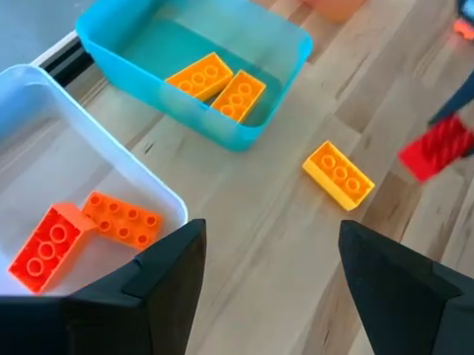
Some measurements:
If a waterline drawn on the image rose steadily from its bottom edge, which of the yellow block at (x=203, y=78) or the yellow-orange block at (x=329, y=167) would it reach first?
Options: the yellow block | the yellow-orange block
the yellow-orange block
From the wrist camera's view, which side of the yellow block at (x=203, y=78) faces away from the gripper: left or right?
Options: right | left
left
Which horizontal direction in the image must a gripper holding the yellow-orange block at (x=329, y=167) go to deliver it to the yellow block at (x=203, y=78), left or right?
Options: right | left
left
To get the yellow-orange block at (x=329, y=167) out of the picture by the longest sideways route, do I slide it left or right?
Options: right | left
left
